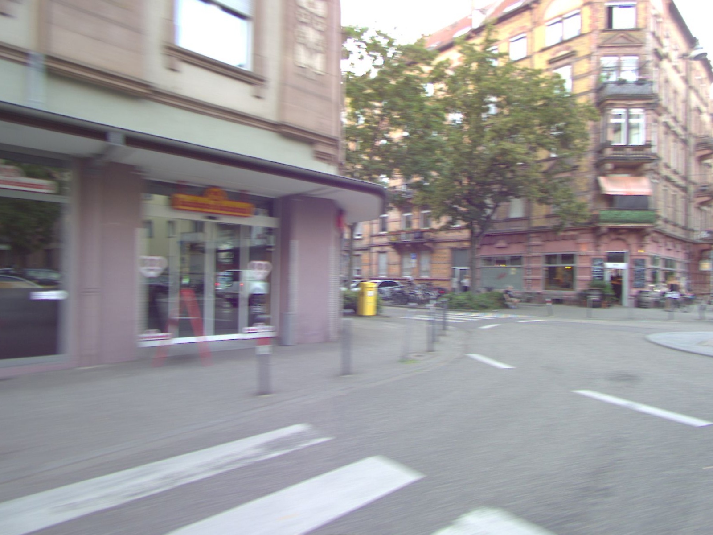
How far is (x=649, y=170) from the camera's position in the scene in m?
27.0

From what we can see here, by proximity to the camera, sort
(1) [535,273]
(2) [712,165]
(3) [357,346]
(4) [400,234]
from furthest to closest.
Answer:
(2) [712,165], (4) [400,234], (1) [535,273], (3) [357,346]

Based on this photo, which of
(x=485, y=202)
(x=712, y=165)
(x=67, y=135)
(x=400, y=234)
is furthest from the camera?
(x=712, y=165)

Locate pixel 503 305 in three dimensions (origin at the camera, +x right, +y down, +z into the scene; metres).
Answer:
(7.88, 1.98, 23.85)

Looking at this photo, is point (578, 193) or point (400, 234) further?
point (400, 234)

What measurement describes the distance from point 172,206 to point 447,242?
89.5ft

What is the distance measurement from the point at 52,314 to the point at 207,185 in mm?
3338

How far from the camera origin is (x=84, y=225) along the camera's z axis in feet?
20.4

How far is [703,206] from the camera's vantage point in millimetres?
39229

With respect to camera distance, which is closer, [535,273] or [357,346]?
[357,346]

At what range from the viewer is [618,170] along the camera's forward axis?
2611cm

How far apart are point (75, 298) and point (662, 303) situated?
89.4 ft

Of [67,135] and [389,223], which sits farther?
[389,223]

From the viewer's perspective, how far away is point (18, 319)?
5738 millimetres

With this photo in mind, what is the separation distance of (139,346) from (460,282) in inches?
1013

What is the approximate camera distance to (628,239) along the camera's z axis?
85.3 ft

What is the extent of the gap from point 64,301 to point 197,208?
9.19 feet

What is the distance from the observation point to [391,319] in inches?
565

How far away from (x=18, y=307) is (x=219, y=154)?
11.2ft

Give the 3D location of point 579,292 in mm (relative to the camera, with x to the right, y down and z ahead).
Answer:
(12614, 1344, 25362)

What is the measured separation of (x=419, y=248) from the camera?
35.3m

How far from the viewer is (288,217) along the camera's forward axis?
884 centimetres

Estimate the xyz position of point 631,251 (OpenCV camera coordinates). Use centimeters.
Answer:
(1590, -89, 2599)
